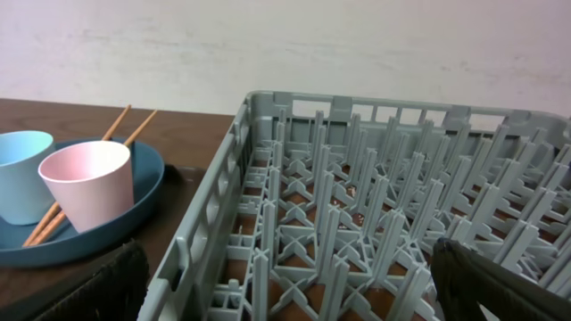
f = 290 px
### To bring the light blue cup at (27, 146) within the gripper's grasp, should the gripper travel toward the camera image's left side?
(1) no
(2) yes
2

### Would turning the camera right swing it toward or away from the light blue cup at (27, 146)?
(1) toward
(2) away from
2

